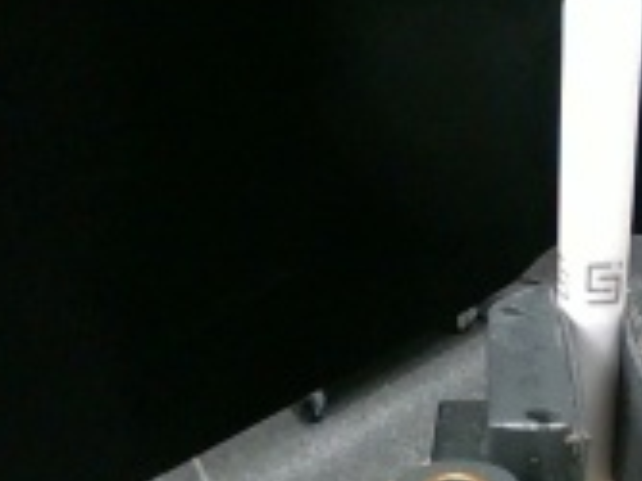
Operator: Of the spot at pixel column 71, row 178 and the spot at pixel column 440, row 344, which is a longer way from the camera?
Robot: The spot at pixel column 440, row 344 is further away.
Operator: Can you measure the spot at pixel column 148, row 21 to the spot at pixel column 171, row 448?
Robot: Estimated: 0.73 meters.
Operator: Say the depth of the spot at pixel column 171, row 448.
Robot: 1.56 meters.
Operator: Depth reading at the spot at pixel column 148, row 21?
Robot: Somewhere near 1.32 meters.
